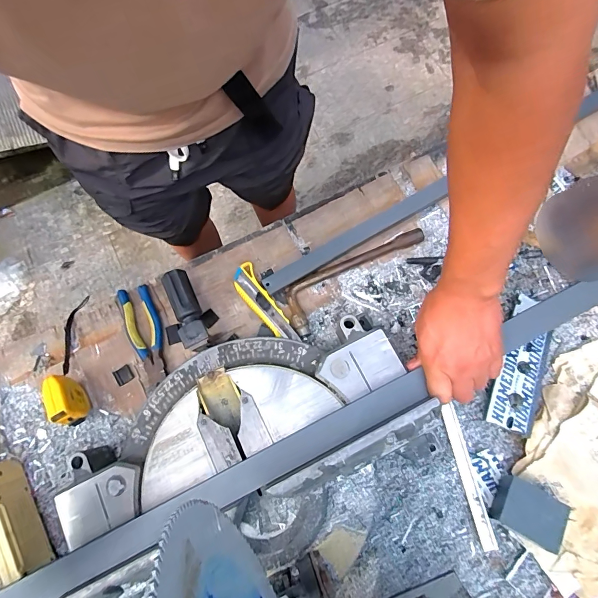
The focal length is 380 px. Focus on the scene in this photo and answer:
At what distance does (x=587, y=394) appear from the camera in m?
0.570

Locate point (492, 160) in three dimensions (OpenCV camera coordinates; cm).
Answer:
(15.5, -11.1, 30.8)

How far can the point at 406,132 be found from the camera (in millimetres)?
1503

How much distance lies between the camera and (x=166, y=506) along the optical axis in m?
0.471

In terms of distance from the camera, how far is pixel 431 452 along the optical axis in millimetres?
542

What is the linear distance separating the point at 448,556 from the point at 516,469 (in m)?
0.152

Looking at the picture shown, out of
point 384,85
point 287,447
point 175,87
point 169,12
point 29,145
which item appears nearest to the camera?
point 169,12

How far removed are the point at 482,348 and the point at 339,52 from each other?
1629 millimetres

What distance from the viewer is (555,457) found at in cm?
53.9

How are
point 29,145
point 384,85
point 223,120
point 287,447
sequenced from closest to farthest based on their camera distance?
point 287,447 → point 223,120 → point 29,145 → point 384,85

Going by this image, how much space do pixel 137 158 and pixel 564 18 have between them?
53.2 centimetres

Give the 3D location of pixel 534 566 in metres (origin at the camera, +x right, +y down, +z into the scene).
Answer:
(0.312, 0.354, 0.510)

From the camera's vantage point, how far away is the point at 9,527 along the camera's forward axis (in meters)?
0.502

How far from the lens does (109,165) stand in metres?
0.573

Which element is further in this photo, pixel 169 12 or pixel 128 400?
pixel 128 400

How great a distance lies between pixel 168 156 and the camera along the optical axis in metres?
0.590

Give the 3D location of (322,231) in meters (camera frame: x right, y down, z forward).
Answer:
(0.039, -0.113, 0.643)

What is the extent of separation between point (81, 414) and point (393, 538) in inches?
18.27

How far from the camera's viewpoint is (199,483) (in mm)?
478

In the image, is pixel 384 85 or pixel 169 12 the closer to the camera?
pixel 169 12

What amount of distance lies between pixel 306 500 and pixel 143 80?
1.556ft

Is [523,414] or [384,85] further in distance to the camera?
[384,85]

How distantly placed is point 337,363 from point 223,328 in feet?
0.649
